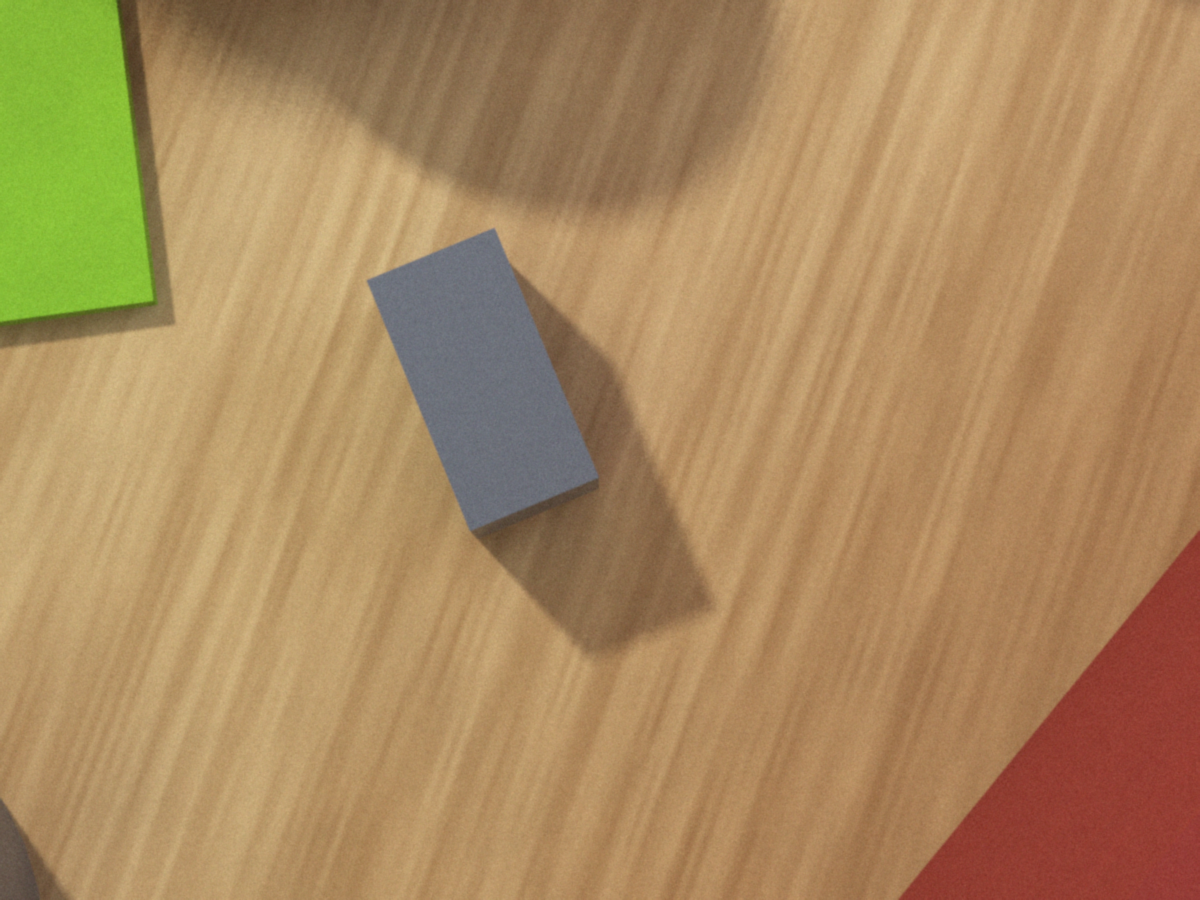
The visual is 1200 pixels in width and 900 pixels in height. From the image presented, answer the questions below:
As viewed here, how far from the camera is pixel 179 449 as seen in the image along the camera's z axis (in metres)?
0.383

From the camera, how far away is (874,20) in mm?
389

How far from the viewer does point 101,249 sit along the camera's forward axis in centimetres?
38.1

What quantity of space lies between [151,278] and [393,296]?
4.5 centimetres

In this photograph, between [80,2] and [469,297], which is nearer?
[469,297]

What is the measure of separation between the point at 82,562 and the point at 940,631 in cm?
13.7

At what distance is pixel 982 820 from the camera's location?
36.3 centimetres

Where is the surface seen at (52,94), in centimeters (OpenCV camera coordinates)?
(-8.7, -5.7, 38.3)

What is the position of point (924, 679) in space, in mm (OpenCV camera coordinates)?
(51, 36, 380)

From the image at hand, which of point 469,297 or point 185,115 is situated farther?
point 185,115

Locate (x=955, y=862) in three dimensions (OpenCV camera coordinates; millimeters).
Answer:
(53, 62, 358)

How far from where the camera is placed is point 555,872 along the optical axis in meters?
0.377

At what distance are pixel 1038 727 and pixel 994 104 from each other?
0.329 ft

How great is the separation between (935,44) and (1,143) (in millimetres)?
151

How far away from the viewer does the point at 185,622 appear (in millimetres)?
380

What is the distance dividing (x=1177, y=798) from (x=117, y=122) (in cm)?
20.3

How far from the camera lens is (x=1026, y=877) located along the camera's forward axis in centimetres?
30.9

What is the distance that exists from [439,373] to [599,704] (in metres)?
0.060

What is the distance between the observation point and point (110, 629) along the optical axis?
1.248 feet

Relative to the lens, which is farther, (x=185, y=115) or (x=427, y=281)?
(x=185, y=115)

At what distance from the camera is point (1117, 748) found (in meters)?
0.318
